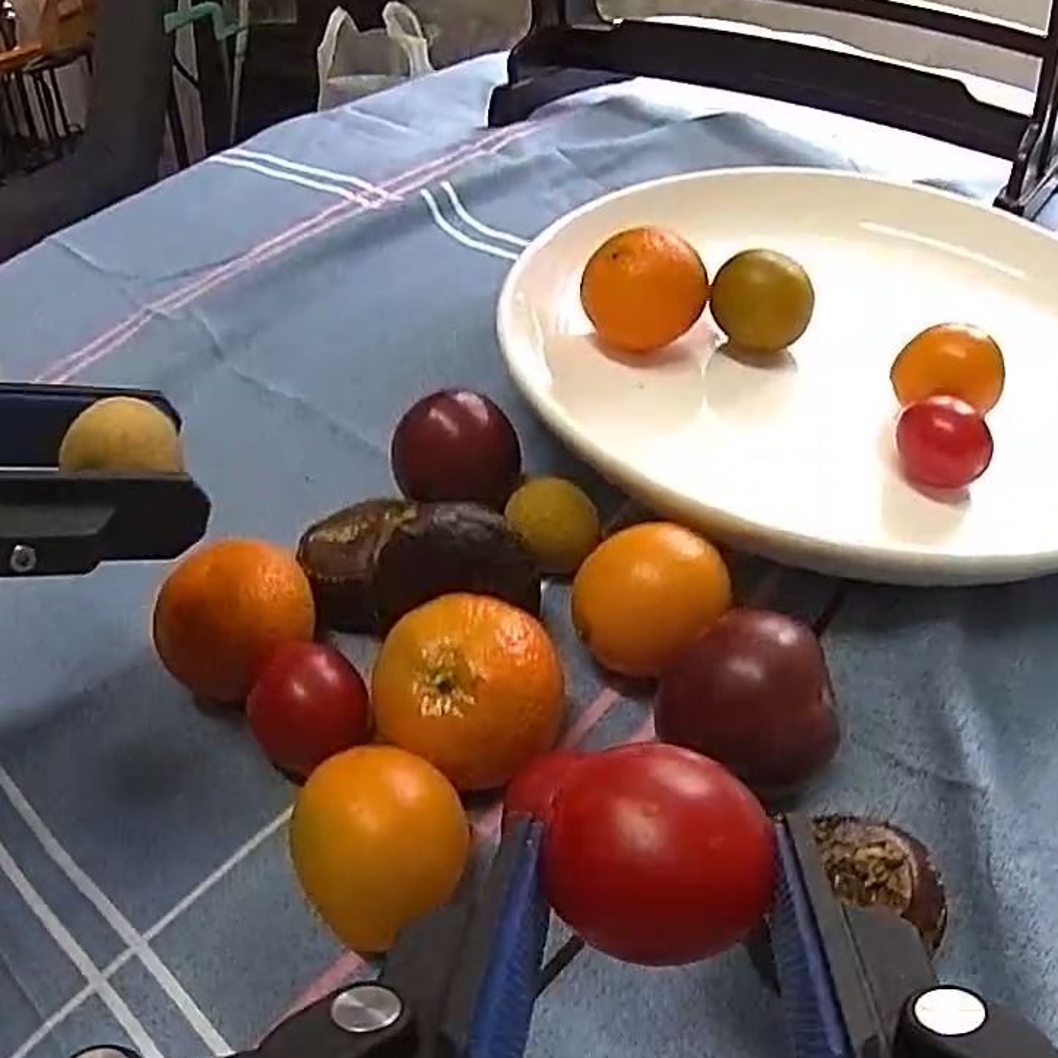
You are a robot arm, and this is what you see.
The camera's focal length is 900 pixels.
To grasp the red cherry tomato seen at 658,848, what opening width is needed? Roughly is fine. Write numbers in words.
Twenty-nine millimetres.

How far apart are the orange seen at 463,677 and the white plate seen at 781,459 in real space, point to point? Roughly is fine. Write numbers in words.
One hundred thirty-six millimetres.

Estimate how far from the lens the red cherry tomato seen at 658,848 is. Roughly is fine. Write numbers in words.
One hundred six millimetres.

whats closer to the camera the white plate or the orange seen at 463,677
The orange.

